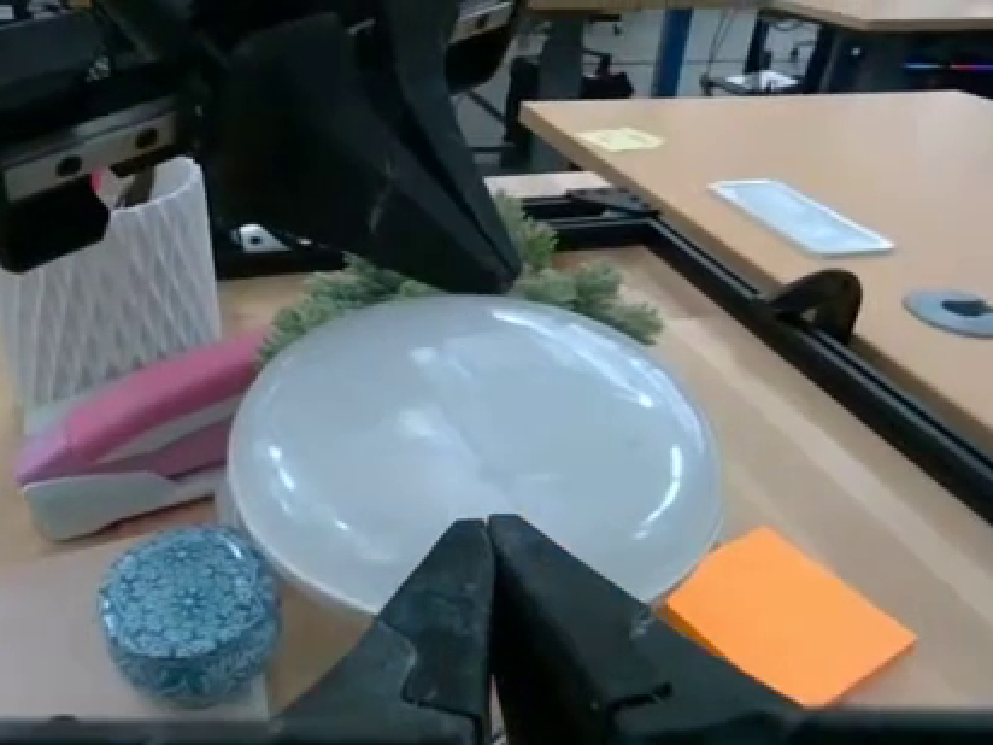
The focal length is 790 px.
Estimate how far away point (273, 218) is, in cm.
21.3
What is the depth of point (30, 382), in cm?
39.4
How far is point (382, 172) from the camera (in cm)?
19.0
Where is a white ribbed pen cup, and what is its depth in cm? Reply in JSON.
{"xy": [104, 312], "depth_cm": 37.6}
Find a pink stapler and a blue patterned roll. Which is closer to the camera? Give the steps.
Pink stapler: pixel (124, 444), depth: about 33.8 cm
Blue patterned roll: pixel (189, 591), depth: about 27.4 cm
Compare the depths: 27.4 < 33.8
Closer to the camera: blue patterned roll
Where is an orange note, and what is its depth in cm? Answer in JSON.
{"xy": [772, 613], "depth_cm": 32.3}
